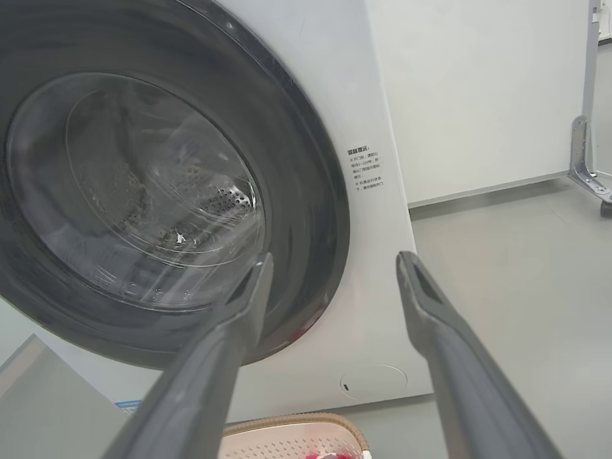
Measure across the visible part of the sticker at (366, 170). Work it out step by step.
Real size ≈ 4.6 cm
Endpoints: (361, 146), (370, 188)
Size in pixels = √((370 - 361)² + (188 - 146)²) = 43 px
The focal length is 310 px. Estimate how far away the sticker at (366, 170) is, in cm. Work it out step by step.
Depth = focal length · real size / size in pixels = 310 · 4.6 / 43 = 33.2 cm
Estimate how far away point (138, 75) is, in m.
0.300
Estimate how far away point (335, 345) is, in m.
0.489
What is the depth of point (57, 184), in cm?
38.7
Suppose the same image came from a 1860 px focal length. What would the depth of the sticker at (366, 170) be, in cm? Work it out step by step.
Depth = focal length · real size / size in pixels = 1860 · 4.6 / 43 = 199.0 cm
